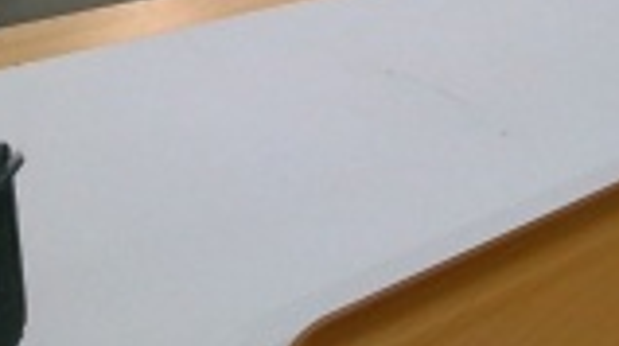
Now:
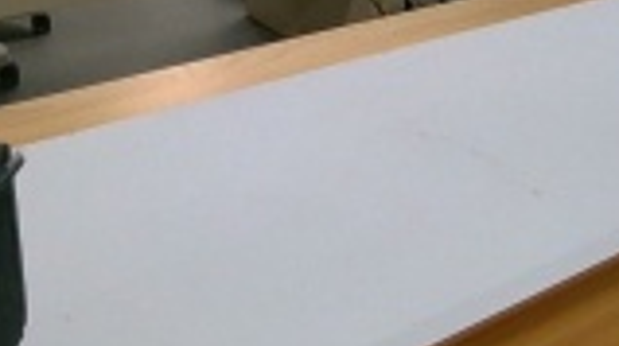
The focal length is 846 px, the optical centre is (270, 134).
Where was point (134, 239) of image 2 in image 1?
[76, 174]
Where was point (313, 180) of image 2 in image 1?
[271, 117]
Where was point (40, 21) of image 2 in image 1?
out of view
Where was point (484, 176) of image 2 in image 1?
[451, 116]
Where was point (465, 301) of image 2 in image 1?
[425, 243]
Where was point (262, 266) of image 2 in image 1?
[212, 204]
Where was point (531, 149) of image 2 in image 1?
[501, 90]
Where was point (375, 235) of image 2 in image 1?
[333, 174]
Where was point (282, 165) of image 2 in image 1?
[239, 101]
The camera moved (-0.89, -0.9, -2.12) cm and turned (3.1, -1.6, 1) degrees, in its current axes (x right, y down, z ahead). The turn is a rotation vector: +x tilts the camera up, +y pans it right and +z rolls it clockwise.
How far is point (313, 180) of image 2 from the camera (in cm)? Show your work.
Same point in image 1: (271, 117)
Lens distortion: small
With the camera's turn undone = (271, 117) rotated by (-3.1, 1.6, -1) degrees = (295, 163)
Shift in x = 295 - 313 = -18 px
Pixels from centre = 295 - 270 = 25 px
Depth = (focal length · move right - pixels from centre · move ahead) / shift = (846 · (-0.89) - 25 · (-2.12)) / (-18) = (-752.94 - (-53)) / (-18) = -699.94 / (-18) = 38.9 cm
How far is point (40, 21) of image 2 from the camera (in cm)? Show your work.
Same point in image 1: out of view, so can't triangulate
Estimated depth ≈ 218.5 cm
